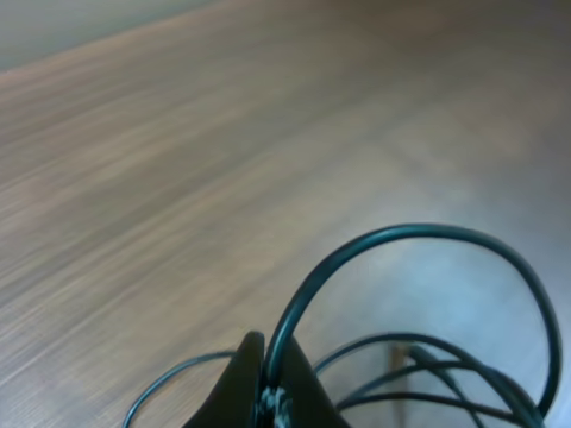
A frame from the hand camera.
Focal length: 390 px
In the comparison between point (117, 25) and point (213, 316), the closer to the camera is point (213, 316).
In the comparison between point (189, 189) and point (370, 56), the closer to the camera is point (189, 189).
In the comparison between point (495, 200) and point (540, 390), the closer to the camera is point (540, 390).
